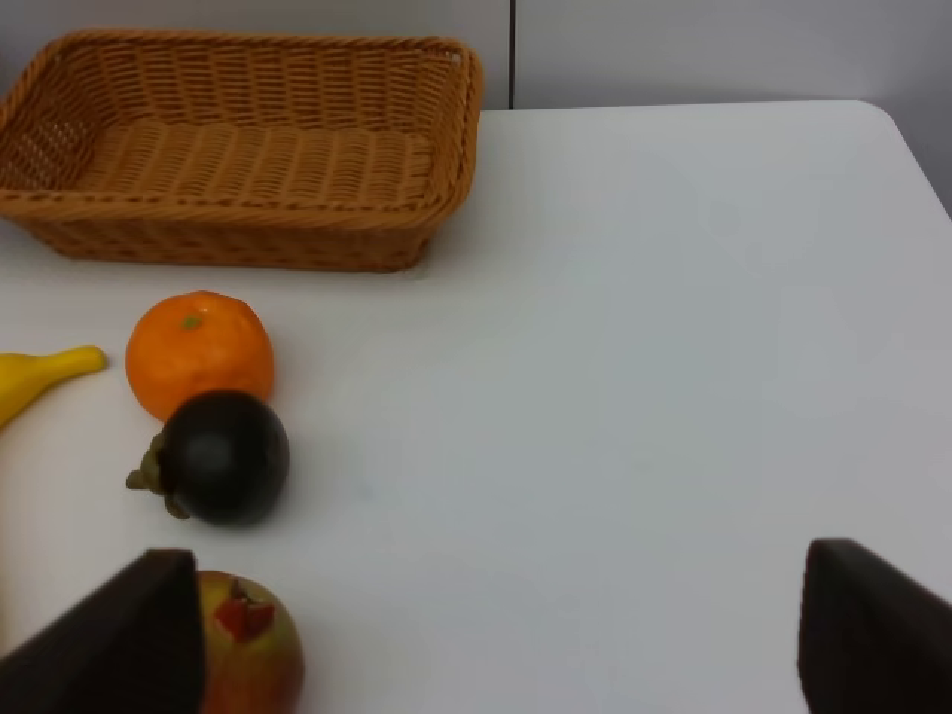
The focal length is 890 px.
Query: How far is the fingertip position from the mangosteen?
Result: approximately 29.8 centimetres
Query: How much more must the gripper move forward for its fingers to be level with the light orange-brown basket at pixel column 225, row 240?
Result: approximately 41.0 centimetres
Query: my fingertips and the pomegranate: how far apart?
Result: approximately 22.9 centimetres
Query: I need to center on the light orange-brown basket. Shift left or right?
Result: left
